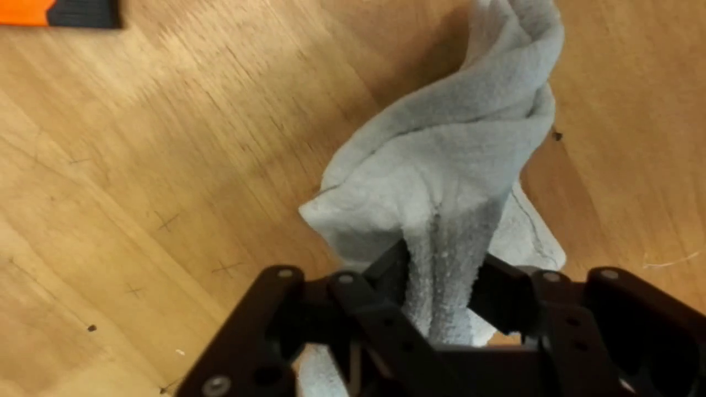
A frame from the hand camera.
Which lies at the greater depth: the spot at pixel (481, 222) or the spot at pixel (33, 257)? spot at pixel (33, 257)
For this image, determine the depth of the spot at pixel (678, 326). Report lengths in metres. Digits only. 0.100
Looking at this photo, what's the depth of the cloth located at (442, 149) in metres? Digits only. 0.138
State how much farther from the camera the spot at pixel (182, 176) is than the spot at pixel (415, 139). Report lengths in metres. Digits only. 0.088
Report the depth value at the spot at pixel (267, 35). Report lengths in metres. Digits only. 0.204
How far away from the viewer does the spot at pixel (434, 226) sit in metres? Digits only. 0.146
